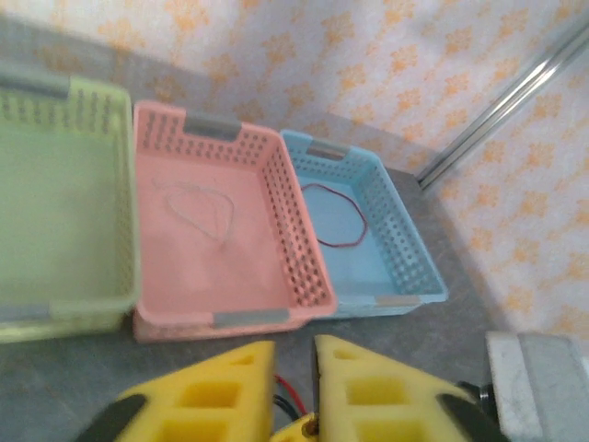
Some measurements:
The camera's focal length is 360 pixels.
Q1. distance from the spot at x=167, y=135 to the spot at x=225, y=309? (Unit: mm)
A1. 249 millimeters

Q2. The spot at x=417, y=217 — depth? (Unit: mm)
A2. 764 millimeters

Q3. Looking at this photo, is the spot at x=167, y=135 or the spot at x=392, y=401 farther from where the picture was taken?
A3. the spot at x=167, y=135

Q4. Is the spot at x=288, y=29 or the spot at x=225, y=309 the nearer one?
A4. the spot at x=225, y=309

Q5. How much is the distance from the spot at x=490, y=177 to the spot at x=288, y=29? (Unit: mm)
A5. 529 millimeters

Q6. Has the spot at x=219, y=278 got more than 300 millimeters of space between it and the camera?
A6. yes

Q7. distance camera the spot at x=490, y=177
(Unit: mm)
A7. 773 millimeters

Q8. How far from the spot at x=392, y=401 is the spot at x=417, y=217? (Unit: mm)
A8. 736 millimeters

